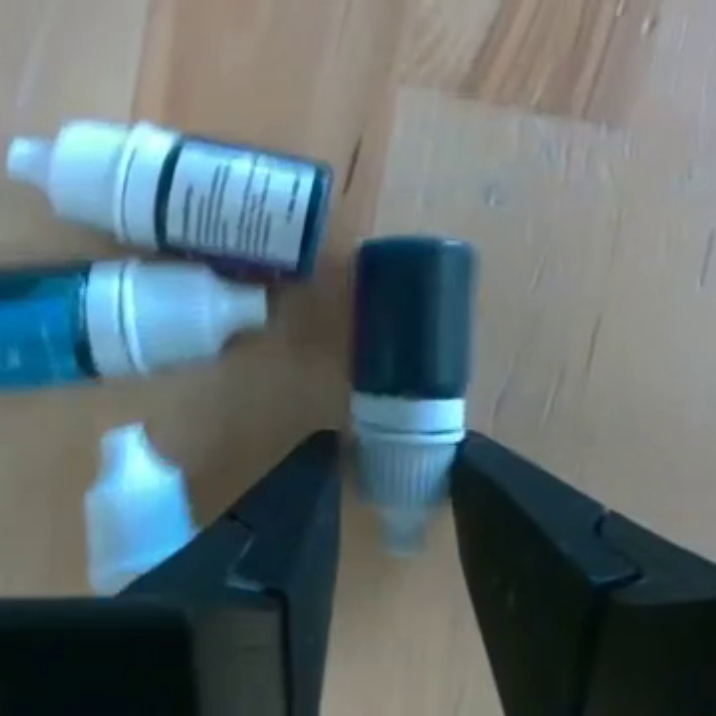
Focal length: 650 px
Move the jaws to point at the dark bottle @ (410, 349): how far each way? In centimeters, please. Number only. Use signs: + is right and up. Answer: [-0.1, 2.3]
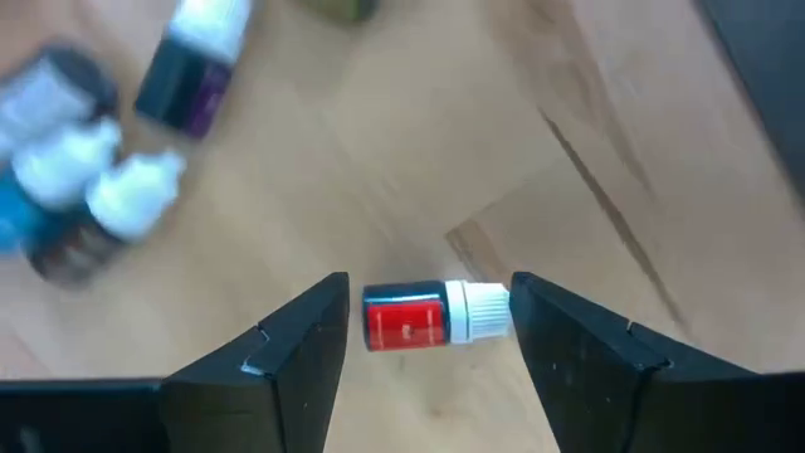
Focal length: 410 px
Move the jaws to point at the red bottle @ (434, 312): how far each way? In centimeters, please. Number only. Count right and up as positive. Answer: [-0.1, -0.7]
